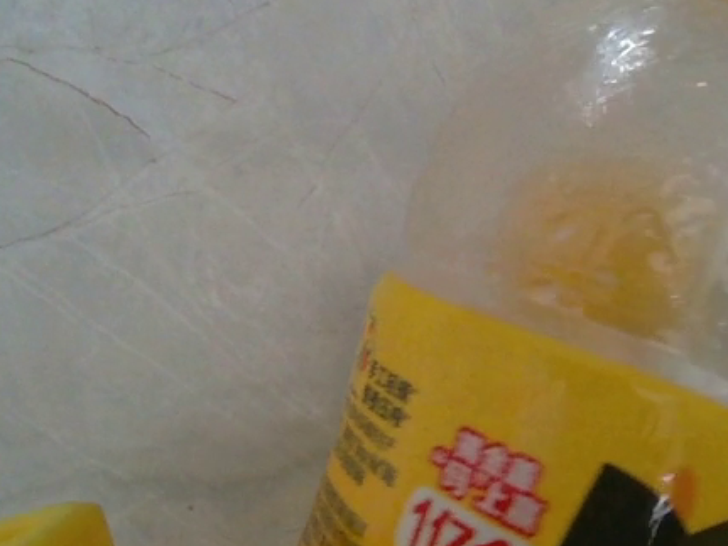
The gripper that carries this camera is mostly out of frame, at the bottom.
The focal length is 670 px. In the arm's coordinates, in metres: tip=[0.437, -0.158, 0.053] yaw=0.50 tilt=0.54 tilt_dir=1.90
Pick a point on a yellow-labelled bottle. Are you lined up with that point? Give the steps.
Yellow-labelled bottle: at (583, 438)
Spot straight below the gripper: (443, 537)
Error right in the image: about 0.011 m
Error up in the image: about 0.018 m
Image right, in the arm's axes = (cos(yaw), sin(yaw)) = (cos(0.50), sin(0.50)) = (0.878, 0.479)
Image up, in the arm's axes = (-sin(yaw), cos(yaw)) = (-0.479, 0.878)
Move = error right * image right + error up * image up = 0.011 * (0.878, 0.479) + 0.018 * (-0.479, 0.878) = (0.001, 0.021) m
Target = tip + move = (0.437, -0.158) + (0.001, 0.021) = (0.438, -0.137) m
Distance to move = sqrt(0.001^2 + 0.021^2) = 0.021 m
Lined up (within 0.02 m)? 0.021 >= 0.02, so no
